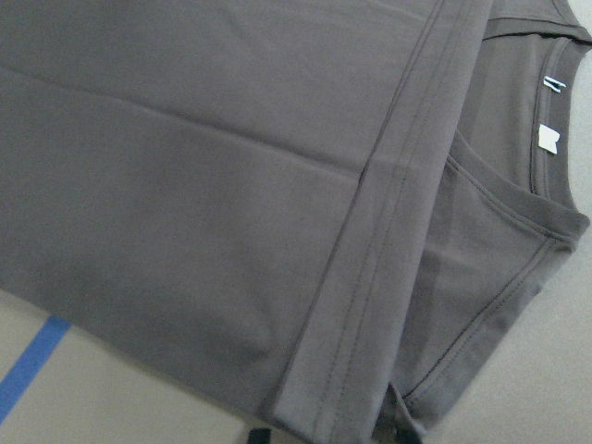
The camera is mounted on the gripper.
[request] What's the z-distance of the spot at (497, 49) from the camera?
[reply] 30 centimeters
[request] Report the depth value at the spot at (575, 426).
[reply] 18 centimeters
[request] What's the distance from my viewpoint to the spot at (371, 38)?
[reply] 29 centimeters
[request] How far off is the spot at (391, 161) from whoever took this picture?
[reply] 24 centimeters
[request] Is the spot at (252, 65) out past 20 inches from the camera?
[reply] nope
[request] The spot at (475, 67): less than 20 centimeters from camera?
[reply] nope
